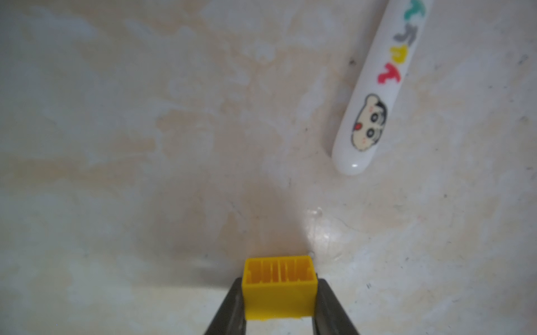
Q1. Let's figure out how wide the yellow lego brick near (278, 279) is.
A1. 3.2 centimetres.

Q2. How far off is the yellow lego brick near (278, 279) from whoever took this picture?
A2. 8.1 centimetres.

